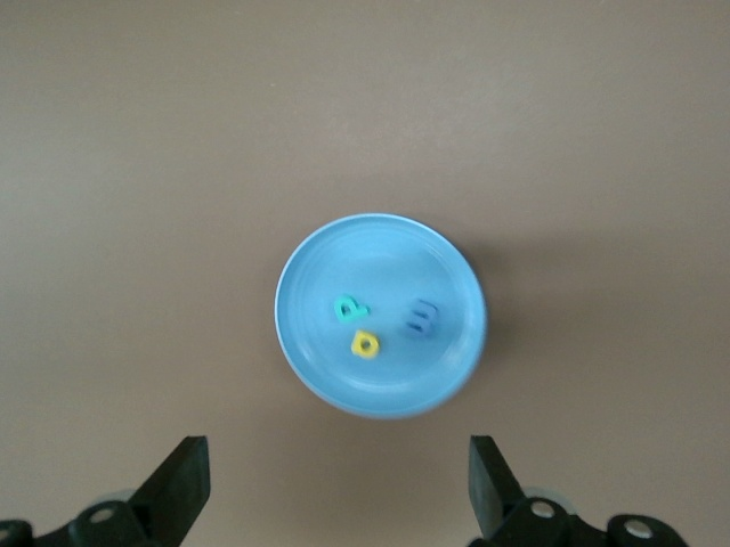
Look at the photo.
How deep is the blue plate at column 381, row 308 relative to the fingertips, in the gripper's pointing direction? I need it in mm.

approximately 265 millimeters

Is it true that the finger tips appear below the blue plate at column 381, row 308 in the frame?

yes

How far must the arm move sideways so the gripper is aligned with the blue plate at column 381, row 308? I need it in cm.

right by 2.2 centimeters

